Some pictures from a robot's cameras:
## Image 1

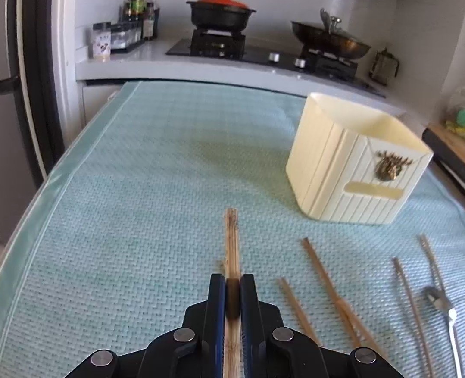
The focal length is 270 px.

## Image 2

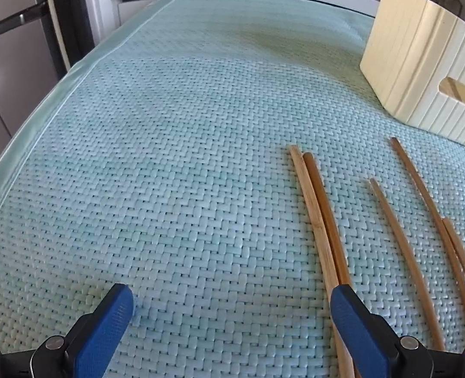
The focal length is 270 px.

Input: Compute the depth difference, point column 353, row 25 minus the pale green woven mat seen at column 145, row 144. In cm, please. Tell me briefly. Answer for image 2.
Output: Point column 353, row 25 is 25.6 centimetres farther back.
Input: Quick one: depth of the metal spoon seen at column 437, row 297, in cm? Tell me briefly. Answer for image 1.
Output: Roughly 24.0 centimetres from the viewpoint.
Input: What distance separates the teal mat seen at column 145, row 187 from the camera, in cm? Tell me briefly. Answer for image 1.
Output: About 31.6 centimetres from the camera.
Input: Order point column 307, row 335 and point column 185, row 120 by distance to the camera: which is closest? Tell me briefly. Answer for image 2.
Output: Looks like point column 307, row 335.
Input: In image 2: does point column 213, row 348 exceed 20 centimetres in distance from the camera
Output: Nope
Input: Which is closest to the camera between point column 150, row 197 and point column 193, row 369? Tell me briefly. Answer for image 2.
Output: Point column 193, row 369 is closer.
